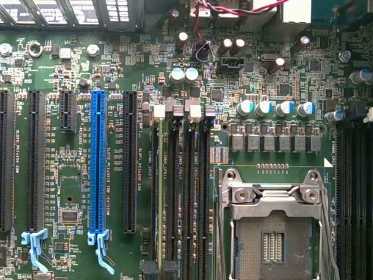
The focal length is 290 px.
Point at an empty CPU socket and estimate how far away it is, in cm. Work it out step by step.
Position in the image: (275, 237)
Opposite edges: (231, 235), (323, 230)
Size in the image = sqrt((323 - 231)^2 + (235 - 230)^2) = 92 px
Actual size: about 6.0 cm
Distance from the camera = focal length * actual size / size in the image = 290 * 6.0 / 92 = 18.9 cm
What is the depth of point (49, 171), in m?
0.193
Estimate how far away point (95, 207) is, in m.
0.185
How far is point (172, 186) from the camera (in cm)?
19.2
